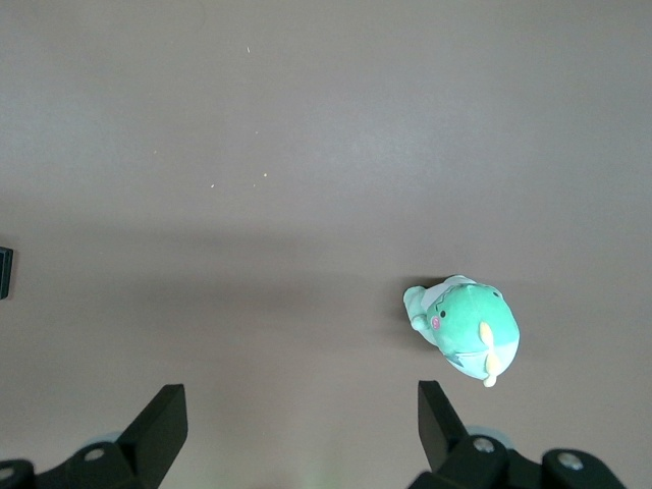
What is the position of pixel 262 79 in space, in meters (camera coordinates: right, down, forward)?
(-0.096, -0.240, 0.568)

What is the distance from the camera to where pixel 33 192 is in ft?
1.944

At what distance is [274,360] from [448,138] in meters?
0.438

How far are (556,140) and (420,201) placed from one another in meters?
0.220

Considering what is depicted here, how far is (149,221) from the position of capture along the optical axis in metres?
0.601

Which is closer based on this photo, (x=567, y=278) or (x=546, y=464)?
(x=546, y=464)

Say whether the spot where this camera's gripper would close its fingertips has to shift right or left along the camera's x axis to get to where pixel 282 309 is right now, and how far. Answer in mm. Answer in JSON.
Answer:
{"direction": "left", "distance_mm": 61}

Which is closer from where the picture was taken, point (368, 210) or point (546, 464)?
point (546, 464)

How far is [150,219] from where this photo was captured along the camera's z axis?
600 millimetres

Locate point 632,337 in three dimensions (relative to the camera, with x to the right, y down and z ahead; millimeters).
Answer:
(490, 148, 630)

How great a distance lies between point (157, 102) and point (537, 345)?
0.698m

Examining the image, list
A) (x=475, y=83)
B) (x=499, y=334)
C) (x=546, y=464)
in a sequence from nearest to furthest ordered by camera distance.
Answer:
(x=546, y=464) → (x=499, y=334) → (x=475, y=83)

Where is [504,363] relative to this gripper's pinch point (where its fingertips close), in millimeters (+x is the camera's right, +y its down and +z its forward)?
(213, 75, 286)

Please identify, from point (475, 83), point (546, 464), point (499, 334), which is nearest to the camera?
point (546, 464)

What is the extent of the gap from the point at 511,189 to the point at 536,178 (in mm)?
40

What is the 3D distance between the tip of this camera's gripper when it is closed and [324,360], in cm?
48.9

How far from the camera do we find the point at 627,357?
0.636m

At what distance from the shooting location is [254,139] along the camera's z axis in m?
0.581

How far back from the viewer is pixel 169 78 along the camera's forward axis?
56.8cm

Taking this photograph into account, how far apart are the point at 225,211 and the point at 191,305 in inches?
6.30

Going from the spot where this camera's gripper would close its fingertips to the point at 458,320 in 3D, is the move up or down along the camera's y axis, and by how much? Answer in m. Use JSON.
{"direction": "down", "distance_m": 0.025}

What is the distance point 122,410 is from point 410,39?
28.97 inches

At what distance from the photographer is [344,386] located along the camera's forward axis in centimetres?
64.4

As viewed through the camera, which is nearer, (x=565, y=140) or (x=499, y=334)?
(x=499, y=334)

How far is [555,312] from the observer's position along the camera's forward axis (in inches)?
24.55

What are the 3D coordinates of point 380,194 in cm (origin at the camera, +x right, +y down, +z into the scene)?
(7.8, -7.8, 59.5)

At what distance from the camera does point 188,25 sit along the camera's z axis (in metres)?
0.556
